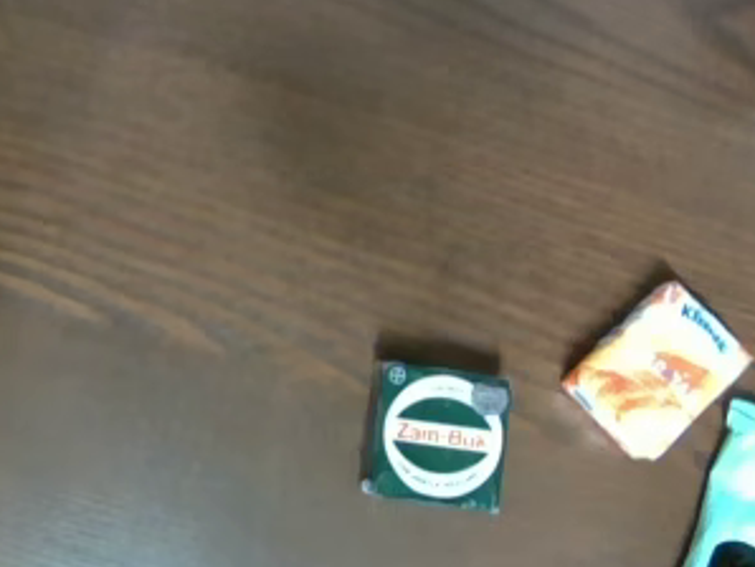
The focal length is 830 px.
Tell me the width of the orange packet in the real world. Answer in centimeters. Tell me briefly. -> Somewhere near 7.6 cm.
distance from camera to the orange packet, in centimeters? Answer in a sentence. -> I'd say 39.3 cm.
